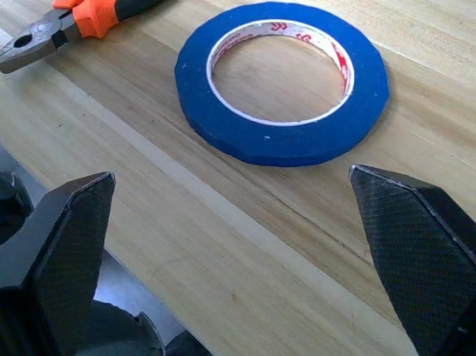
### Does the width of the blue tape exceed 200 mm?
no

